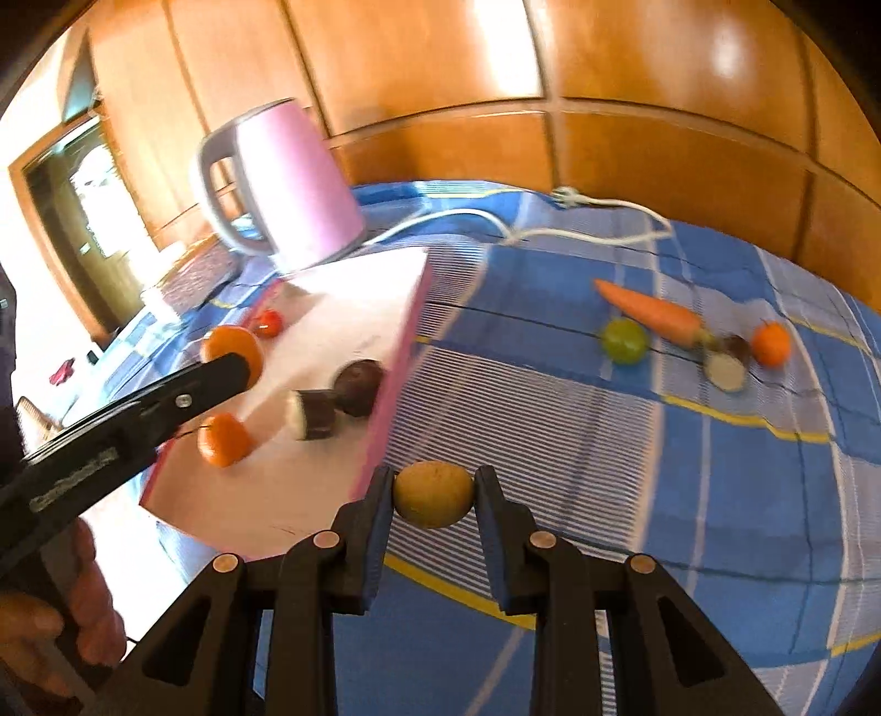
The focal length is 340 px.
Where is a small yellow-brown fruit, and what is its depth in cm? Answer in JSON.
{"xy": [434, 494], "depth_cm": 10.6}
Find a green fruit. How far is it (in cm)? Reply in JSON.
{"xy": [623, 340], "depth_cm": 20.5}
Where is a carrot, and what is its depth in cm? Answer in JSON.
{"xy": [647, 312], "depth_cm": 22.6}
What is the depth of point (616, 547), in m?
0.137
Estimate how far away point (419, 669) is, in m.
0.117
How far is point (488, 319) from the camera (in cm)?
27.5
